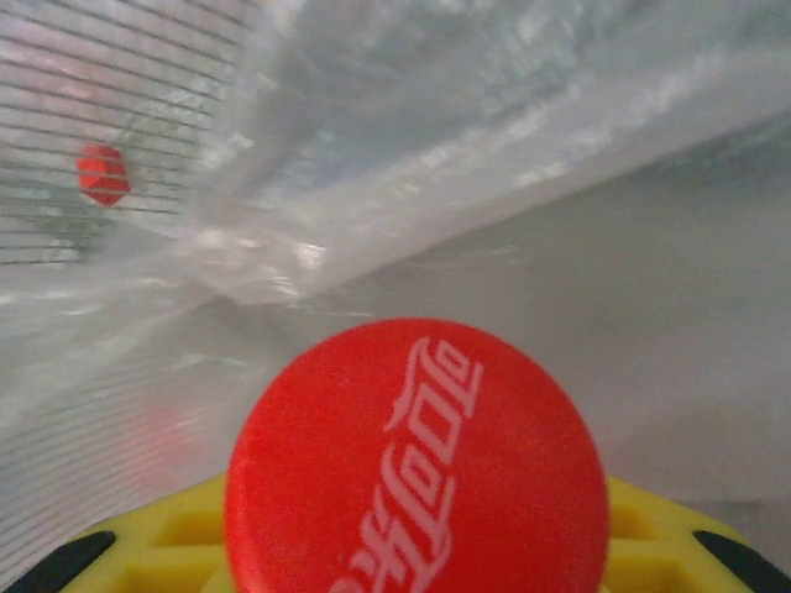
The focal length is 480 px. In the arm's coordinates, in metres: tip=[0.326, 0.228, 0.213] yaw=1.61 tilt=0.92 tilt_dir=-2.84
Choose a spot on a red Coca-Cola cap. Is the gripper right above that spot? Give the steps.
Red Coca-Cola cap: at (414, 463)
Where the gripper would land: (402, 479)
Offset right in the image ≈ 0.017 m
Offset up in the image ≈ -0.002 m
Image right, in the arm's axes = (cos(yaw), sin(yaw)) = (cos(1.61), sin(1.61)) = (-0.039, 0.999)
Image up, in the arm's axes = (-sin(yaw), cos(yaw)) = (-0.999, -0.039)
Move = offset right * image right + offset up * image up = 0.017 * (-0.039, 0.999) + (-0.002) * (-0.999, -0.039) = (0.001, 0.017) m
Goal = tip + move = (0.326, 0.228) + (0.001, 0.017) = (0.327, 0.245) m
Distance to move = sqrt(0.001^2 + 0.017^2) = 0.017 m
Lined up (within 0.02 m)? 0.017 < 0.02, so yes
